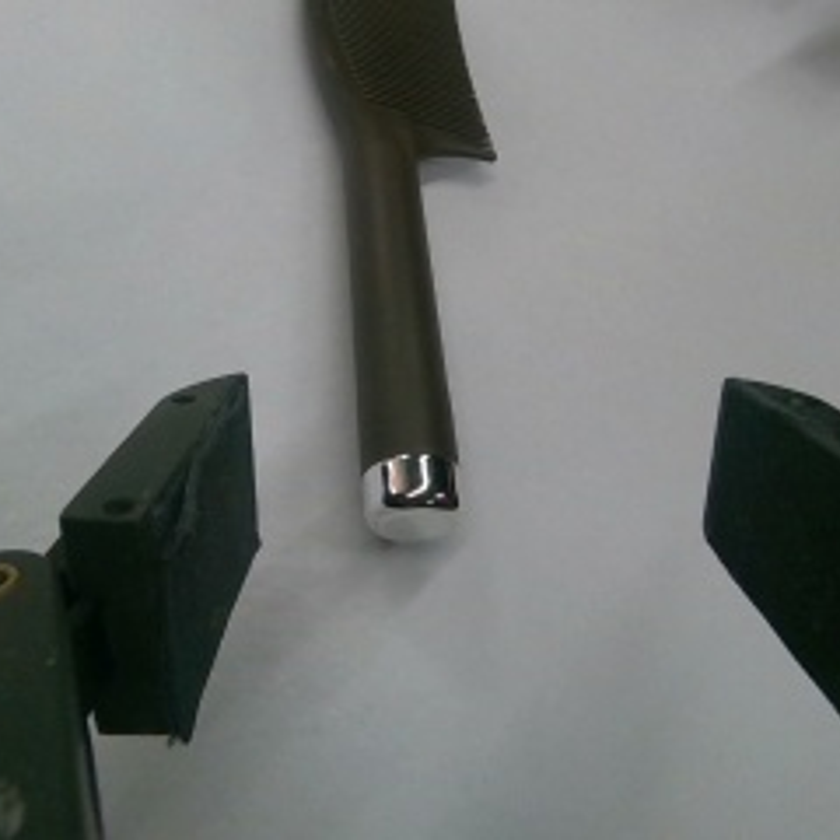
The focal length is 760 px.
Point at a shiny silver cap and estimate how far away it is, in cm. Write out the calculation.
Position in the image: (414, 481)
Endpoints: (365, 498), (456, 498)
Size in the image = 456 − 365 = 91 px
True size ≈ 1.7 cm
Distance from the camera = focal length × true size ÷ size in the image = 760 × 1.7 ÷ 91 = 14.2 cm
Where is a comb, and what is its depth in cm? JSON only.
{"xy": [407, 117], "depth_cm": 20.4}
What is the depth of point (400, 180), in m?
0.188
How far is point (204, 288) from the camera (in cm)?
16.9
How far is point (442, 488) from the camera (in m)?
0.141
